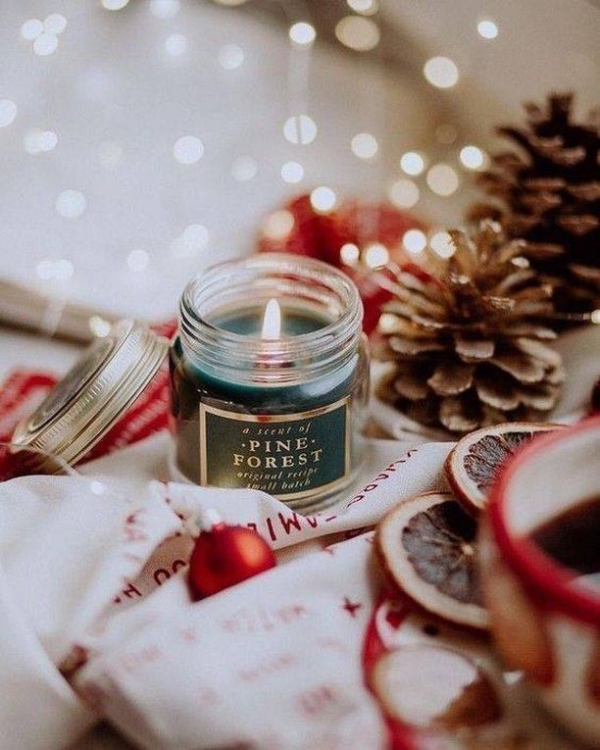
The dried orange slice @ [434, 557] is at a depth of 49.7 centimetres.
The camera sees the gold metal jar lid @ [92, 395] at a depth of 56.7 centimetres.
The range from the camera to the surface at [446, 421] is 59.3 centimetres.
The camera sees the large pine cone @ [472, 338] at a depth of 60.4 centimetres.
